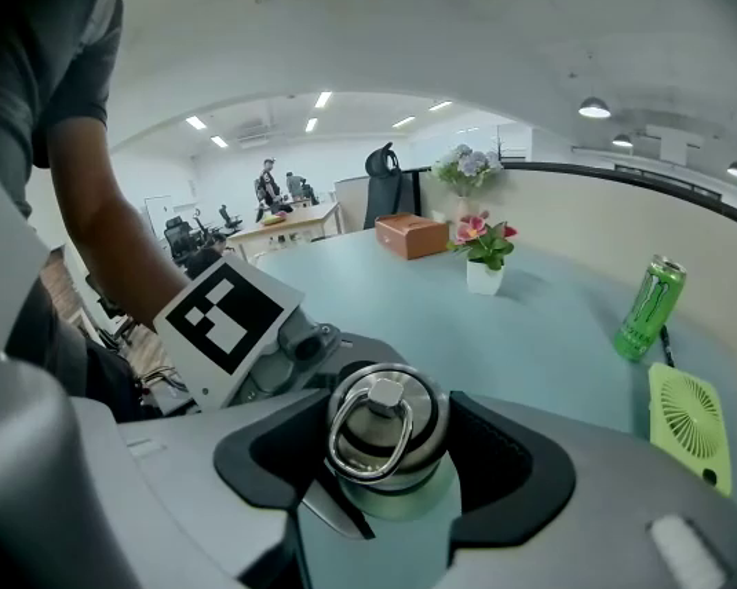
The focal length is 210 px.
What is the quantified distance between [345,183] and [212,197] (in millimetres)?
4547

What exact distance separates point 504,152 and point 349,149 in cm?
379.1

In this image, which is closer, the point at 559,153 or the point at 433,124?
the point at 559,153

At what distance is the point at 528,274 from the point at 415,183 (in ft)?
2.619

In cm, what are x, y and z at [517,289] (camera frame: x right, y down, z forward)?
(30.2, -0.9, 36.0)

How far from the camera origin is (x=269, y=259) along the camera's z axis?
2.558 ft

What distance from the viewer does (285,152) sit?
4.481m

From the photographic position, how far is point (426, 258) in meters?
0.563

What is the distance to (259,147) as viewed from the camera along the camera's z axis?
4258 millimetres

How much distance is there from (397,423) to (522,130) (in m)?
5.573

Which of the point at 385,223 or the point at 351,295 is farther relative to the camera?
the point at 385,223

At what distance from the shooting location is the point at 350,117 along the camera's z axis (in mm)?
4152

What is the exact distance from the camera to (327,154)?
4.700m

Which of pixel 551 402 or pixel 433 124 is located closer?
pixel 551 402

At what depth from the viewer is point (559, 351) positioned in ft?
0.706

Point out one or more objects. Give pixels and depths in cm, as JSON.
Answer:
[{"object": "steel lid", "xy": [380, 421], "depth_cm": 8.6}]

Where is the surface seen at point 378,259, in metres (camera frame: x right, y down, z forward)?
(0.027, -0.104, 0.603)

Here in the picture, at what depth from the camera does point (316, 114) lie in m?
3.957
